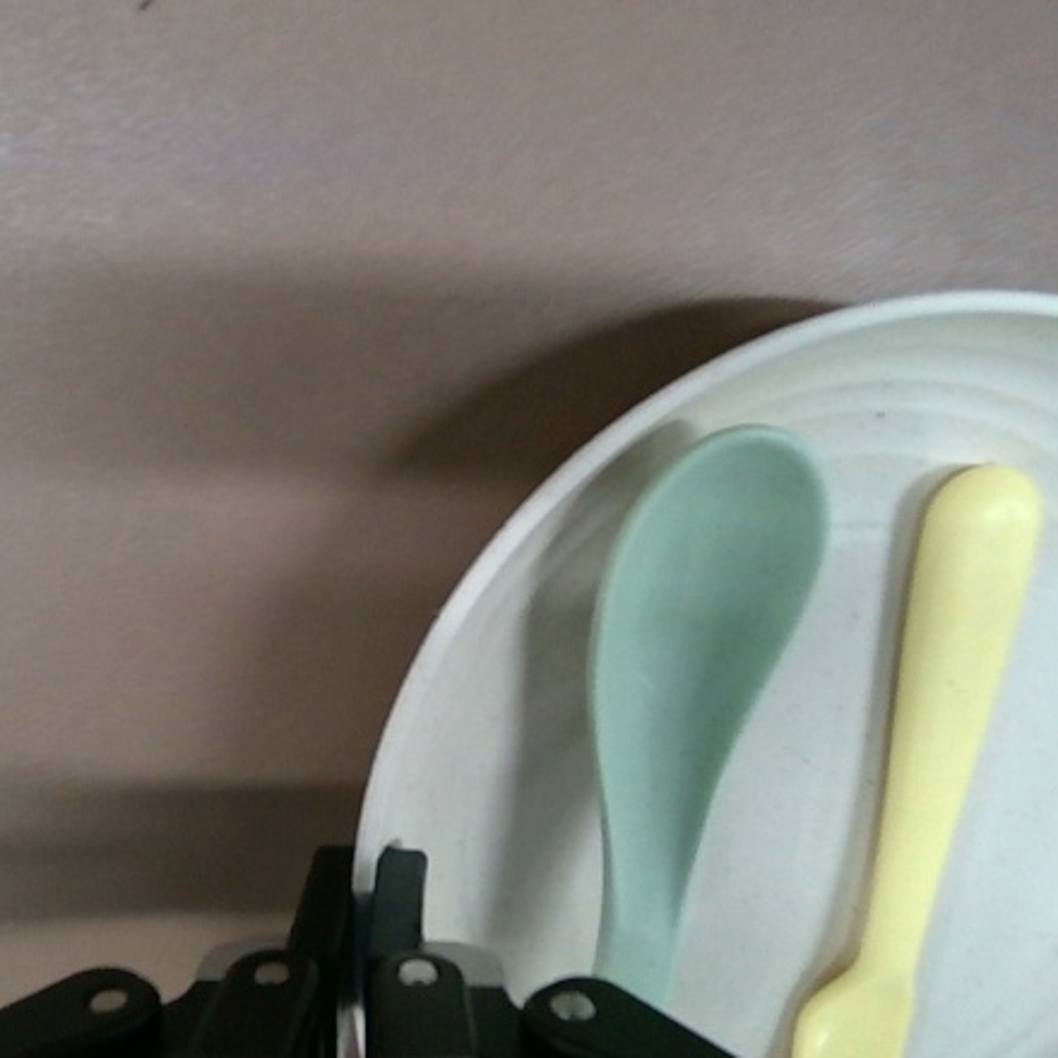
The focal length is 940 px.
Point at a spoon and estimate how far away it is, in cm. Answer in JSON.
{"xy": [720, 547], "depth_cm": 15.2}
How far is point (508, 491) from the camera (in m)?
0.16
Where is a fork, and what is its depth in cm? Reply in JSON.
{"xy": [977, 547], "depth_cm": 16.8}
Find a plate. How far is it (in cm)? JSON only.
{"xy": [1051, 1023], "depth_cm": 20.5}
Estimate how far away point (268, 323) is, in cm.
14.5
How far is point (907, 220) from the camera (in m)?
0.16
